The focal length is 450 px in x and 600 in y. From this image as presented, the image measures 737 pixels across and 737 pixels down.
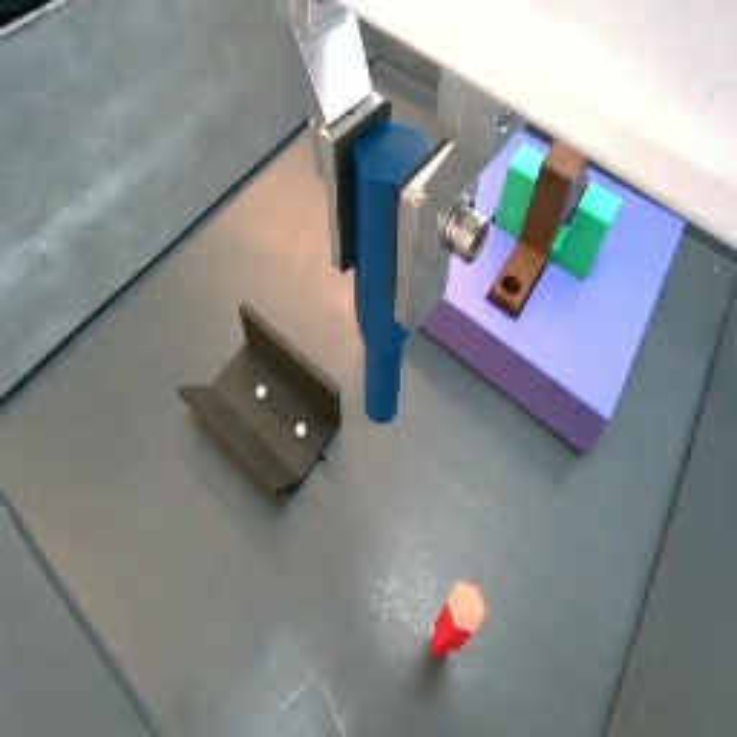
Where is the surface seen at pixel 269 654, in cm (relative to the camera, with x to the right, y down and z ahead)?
(-7.0, 16.6, 34.4)

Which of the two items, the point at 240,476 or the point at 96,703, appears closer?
the point at 96,703

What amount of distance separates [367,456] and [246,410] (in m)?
0.119

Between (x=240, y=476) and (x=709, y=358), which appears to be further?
(x=709, y=358)

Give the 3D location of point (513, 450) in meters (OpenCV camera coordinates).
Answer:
(0.144, 0.058, 0.420)

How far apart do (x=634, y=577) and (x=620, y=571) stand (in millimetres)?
11

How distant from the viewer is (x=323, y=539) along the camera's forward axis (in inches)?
15.05

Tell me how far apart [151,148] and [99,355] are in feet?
0.613

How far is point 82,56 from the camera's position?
1.524ft

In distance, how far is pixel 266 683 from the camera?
0.336 meters

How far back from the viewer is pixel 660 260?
0.450m

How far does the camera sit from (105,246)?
0.479 m

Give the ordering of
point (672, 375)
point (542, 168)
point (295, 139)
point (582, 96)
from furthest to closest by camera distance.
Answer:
point (295, 139) > point (672, 375) > point (542, 168) > point (582, 96)

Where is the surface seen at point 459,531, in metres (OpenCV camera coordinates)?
(0.085, 0.106, 0.387)

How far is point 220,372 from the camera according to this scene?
0.444 meters

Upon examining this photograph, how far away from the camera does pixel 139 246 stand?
499 millimetres

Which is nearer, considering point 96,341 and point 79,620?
point 79,620

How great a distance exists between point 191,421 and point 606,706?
38.9 cm

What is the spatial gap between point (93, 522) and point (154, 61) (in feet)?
1.260

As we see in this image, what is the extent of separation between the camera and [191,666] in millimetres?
340

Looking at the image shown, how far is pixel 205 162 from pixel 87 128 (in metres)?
0.124

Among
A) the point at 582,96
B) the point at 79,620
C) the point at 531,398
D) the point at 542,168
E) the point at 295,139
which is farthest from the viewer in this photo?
the point at 295,139

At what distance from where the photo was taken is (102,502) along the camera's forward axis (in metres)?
0.392
